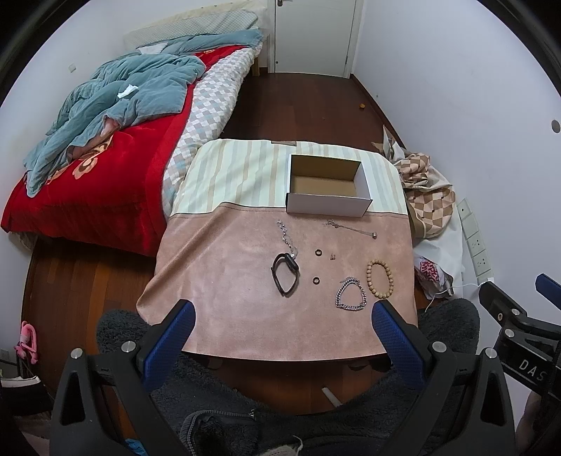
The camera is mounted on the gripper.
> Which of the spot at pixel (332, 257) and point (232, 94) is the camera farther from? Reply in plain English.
Looks like point (232, 94).
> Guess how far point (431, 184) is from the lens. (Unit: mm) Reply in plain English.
That's 800 millimeters.
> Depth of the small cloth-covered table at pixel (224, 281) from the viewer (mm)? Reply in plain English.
Looks like 402 millimeters.
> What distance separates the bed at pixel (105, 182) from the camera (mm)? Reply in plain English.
The bed at pixel (105, 182) sits about 457 millimeters away.
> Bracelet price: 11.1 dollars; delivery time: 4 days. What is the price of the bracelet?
11.1 dollars
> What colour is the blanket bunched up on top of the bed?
The bunched-up blanket is a greyish blue.
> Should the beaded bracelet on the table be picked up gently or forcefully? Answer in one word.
Gently
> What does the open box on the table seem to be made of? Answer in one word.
Cardboard
